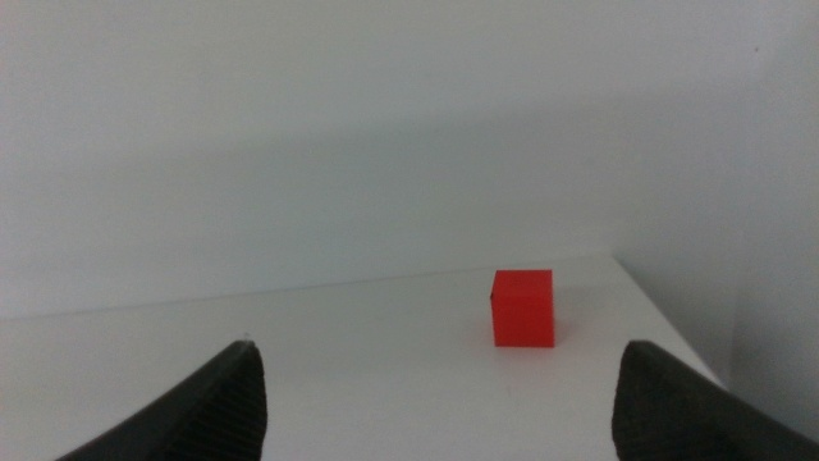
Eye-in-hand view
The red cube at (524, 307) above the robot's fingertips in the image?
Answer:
Yes.
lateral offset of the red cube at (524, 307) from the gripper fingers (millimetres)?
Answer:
About 87 mm to the right, I think.
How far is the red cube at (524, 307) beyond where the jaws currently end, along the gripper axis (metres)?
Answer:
That'd be 0.330 m.
